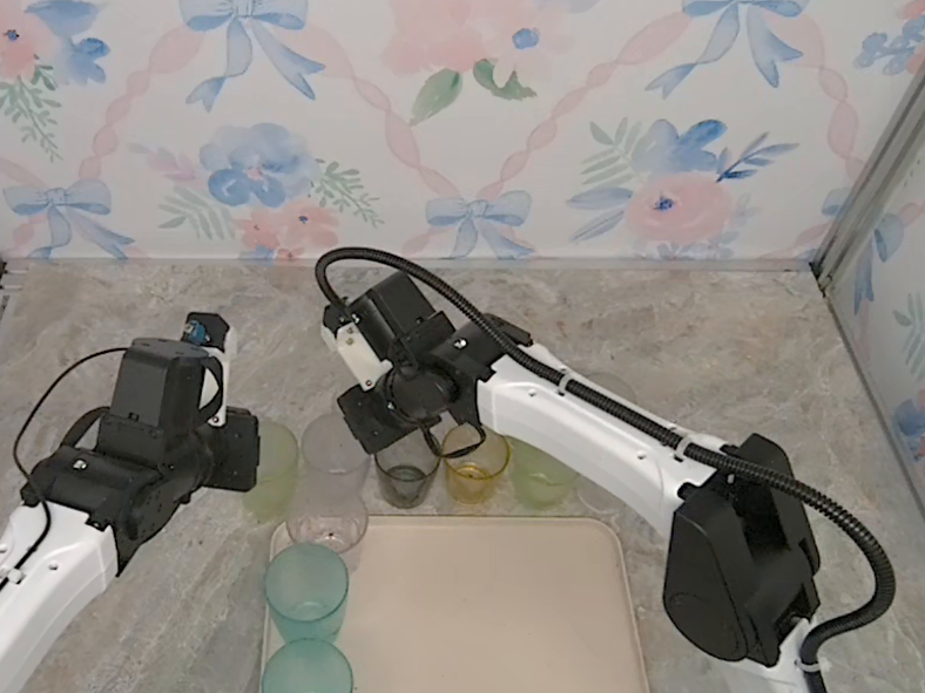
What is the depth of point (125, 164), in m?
1.16
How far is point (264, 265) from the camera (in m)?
1.26
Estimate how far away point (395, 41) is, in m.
1.03
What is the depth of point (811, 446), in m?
1.06
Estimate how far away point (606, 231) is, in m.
1.25
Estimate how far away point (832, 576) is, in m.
0.95
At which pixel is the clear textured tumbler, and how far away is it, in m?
(333, 515), 0.956 m
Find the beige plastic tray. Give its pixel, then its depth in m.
(512, 651), 0.890 m
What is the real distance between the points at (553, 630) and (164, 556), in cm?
42.2
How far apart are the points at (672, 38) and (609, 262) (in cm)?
35.4
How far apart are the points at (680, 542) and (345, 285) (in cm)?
74.8
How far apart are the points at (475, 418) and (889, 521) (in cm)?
61.1
